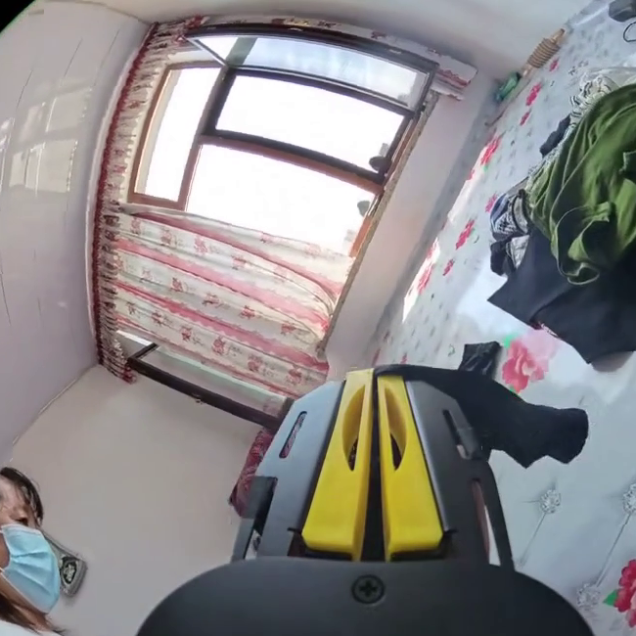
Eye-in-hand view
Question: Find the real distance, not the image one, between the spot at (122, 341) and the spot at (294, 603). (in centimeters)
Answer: About 312.4 cm apart.

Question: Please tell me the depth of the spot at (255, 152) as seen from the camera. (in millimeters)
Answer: About 1848 mm from the camera.

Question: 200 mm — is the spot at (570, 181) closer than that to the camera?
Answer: no

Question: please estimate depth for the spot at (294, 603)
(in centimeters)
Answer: It's about 3.3 cm away.

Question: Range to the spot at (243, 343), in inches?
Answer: The depth is 82.1 in.

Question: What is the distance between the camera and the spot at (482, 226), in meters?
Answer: 0.829 m.

